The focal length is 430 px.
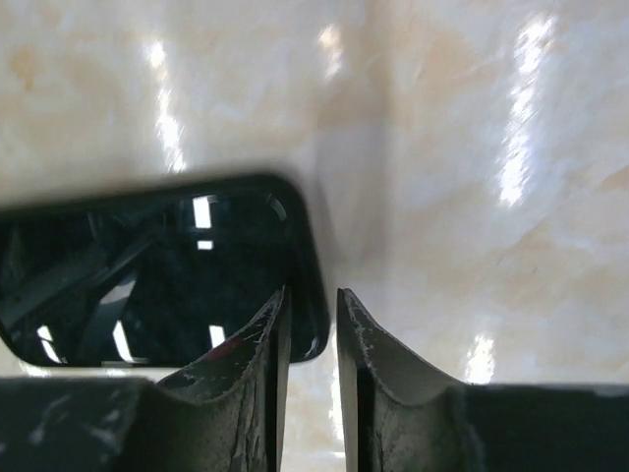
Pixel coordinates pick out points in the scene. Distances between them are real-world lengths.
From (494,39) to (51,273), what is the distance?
0.592 feet

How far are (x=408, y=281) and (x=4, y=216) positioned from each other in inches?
6.30

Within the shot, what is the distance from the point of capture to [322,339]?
16.7 centimetres

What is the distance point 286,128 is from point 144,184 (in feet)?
0.193

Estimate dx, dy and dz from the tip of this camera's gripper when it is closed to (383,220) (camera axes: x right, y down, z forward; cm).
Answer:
(2.4, -2.7, -0.2)

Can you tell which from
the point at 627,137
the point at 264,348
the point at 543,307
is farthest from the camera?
the point at 543,307

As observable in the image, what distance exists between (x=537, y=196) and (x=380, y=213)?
50mm

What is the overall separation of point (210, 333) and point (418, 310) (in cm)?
8.2

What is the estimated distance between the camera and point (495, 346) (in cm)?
16.0

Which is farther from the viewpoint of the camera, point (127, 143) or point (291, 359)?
point (291, 359)

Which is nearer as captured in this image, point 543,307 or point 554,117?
point 554,117

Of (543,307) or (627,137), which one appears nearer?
(627,137)

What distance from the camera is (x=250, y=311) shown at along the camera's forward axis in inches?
6.40

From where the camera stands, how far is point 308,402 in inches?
7.59

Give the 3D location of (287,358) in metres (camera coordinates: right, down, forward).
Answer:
(-0.010, 0.044, 0.152)

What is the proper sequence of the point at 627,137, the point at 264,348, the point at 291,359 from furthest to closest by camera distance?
the point at 291,359 → the point at 627,137 → the point at 264,348

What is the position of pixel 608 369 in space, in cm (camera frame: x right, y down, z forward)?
(11.1, 5.0, 15.6)

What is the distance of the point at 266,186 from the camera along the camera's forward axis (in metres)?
0.145

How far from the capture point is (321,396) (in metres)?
0.190

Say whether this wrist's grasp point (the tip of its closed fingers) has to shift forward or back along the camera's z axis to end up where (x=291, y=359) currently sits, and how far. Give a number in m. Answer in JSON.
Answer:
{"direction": "forward", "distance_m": 0.025}

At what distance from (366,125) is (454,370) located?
0.104 metres

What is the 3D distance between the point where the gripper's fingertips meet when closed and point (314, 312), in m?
0.014

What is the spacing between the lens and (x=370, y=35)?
122 millimetres

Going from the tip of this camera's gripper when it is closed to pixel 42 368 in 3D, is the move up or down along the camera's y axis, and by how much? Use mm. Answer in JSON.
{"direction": "down", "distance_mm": 40}

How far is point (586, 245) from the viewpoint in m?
0.137

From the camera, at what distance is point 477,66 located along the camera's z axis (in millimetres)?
120

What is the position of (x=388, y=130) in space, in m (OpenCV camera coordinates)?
(0.023, -0.033, 0.133)
